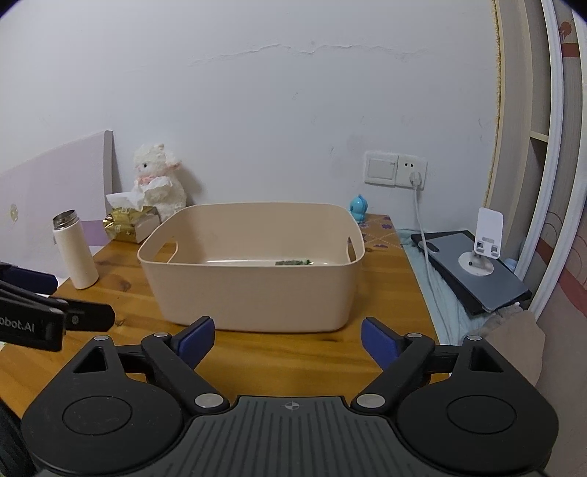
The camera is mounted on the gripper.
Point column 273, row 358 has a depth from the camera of 0.33 metres.
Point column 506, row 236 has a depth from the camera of 0.69 metres.
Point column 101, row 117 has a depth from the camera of 0.66 metres.
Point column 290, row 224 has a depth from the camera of 0.48 metres.
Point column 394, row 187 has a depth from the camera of 0.71 metres.
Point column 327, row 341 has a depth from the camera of 0.36 metres.
